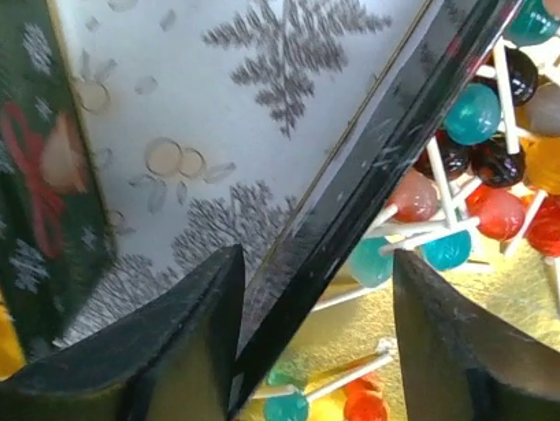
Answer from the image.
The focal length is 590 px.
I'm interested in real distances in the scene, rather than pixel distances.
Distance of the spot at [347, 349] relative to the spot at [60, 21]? 12.4 centimetres
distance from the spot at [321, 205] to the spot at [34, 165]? 7.1 centimetres
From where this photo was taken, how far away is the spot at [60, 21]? 15.3 centimetres
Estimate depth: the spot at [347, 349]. 18.5 centimetres
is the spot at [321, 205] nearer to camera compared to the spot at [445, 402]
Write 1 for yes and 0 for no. 0
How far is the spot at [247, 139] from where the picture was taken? 16.2 centimetres
